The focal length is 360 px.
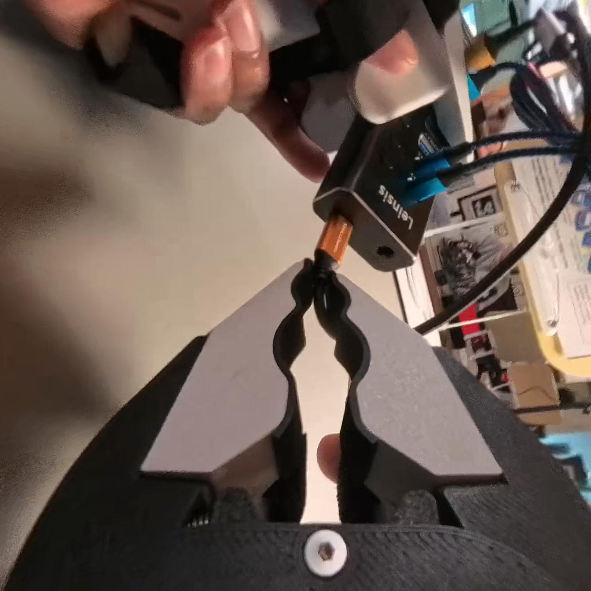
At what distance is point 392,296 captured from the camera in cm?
41.8

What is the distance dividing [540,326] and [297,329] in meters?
0.477

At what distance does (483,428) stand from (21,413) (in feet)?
0.385

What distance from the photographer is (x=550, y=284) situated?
1.486 feet

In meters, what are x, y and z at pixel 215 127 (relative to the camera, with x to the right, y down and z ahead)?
(-0.043, -0.094, 0.210)

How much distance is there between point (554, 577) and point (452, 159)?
15.2 cm

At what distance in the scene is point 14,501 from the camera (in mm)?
97

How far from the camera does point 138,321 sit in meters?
0.139

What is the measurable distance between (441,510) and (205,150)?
192mm

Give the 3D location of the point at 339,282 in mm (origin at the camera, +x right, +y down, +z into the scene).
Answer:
(16, -4, 124)

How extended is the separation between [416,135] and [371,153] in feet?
0.127

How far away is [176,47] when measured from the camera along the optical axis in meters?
0.123

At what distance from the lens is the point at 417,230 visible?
0.156 meters

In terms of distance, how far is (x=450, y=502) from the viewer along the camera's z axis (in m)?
0.058

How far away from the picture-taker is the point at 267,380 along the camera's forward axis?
0.277ft

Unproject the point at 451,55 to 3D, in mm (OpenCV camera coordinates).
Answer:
(67, -100, 148)

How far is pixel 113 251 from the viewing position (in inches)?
5.47

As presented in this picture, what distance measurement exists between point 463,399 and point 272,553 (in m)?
0.051
